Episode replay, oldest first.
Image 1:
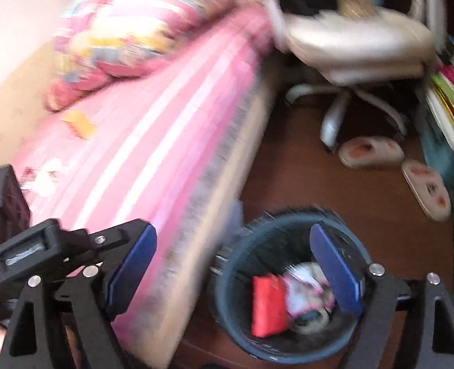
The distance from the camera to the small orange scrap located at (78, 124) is eighteen inches.
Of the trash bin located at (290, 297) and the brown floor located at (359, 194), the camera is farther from the brown floor.
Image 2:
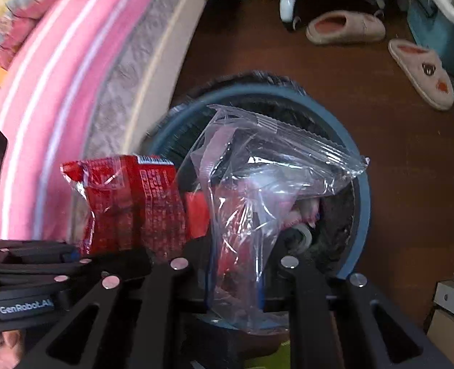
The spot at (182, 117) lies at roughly eleven inches from the camera.
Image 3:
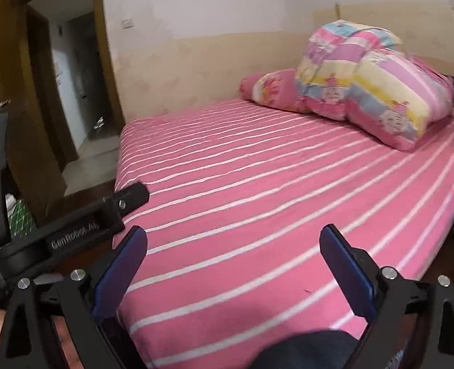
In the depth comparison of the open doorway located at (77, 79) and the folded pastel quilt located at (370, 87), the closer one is the folded pastel quilt.
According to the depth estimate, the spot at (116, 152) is one hundred one inches from the camera.
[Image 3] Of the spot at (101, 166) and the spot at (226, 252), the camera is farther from the spot at (101, 166).
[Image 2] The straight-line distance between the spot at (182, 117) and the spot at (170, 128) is one inch.
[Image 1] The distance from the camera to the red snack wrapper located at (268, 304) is fifteen inches.
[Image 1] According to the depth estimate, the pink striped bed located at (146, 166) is sixteen inches from the camera.
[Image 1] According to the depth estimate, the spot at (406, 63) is sixteen inches from the camera.
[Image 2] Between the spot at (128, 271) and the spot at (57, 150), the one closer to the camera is the spot at (128, 271).
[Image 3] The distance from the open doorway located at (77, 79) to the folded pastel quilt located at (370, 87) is one hundred seventy-one inches.
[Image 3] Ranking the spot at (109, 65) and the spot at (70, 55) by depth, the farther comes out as the spot at (70, 55).
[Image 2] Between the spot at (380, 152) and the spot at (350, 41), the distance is fourteen inches.
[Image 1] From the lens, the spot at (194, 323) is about twenty-four inches away.
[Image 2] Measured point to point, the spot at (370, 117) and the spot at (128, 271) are twenty-two inches apart.
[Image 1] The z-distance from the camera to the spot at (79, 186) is fourteen inches.
